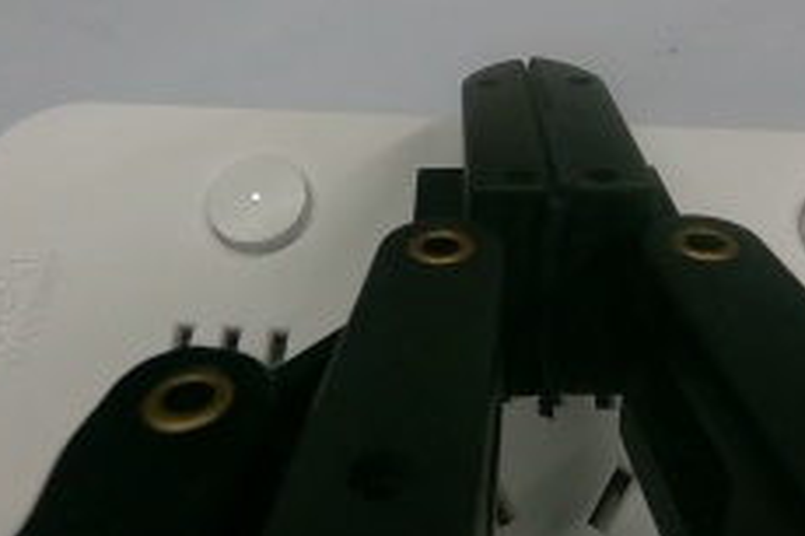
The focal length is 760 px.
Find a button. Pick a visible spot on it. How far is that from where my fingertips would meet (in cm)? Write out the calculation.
Where the fingertips would meet: at (506, 132), depth: about 10.8 cm
Button: at (260, 201), depth: about 10.8 cm
Ahead = object depth - fingertip depth = 10.8 - 10.8 = 0.0 cm
Right of the fingertips: about -3.5 cm
Down from the fingertips: about 1.0 cm
Straight-line distance = sqrt(ahead^2 + right^2 + down^2) = sqrt(0.0^2 + (-3.5)^2 + 1.0^2) = 3.6 cm
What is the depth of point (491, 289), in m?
0.07
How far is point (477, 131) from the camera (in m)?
0.09
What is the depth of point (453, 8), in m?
0.17
